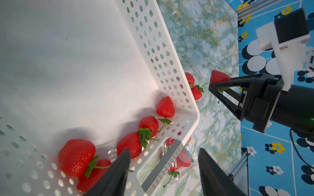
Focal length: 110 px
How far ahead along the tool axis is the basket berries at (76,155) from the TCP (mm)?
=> 31 mm
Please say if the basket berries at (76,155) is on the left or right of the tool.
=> Left
